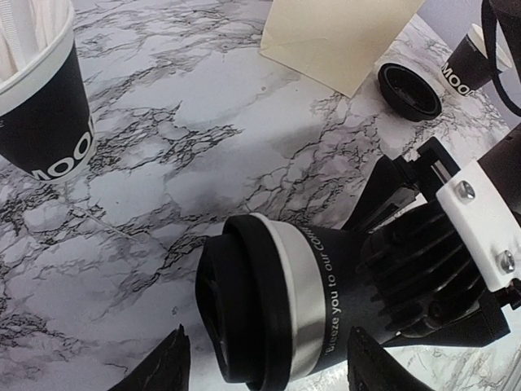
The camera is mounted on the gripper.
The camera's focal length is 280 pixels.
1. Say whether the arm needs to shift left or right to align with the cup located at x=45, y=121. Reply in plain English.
To bring the tool in line with the cup located at x=45, y=121, nudge it left.
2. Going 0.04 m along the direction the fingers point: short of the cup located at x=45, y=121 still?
Yes
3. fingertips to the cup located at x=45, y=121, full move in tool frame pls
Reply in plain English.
Using the gripper's own axes, the move from the fingertips to the cup located at x=45, y=121 is 0.115 m left, 0.080 m up and 0.051 m forward.
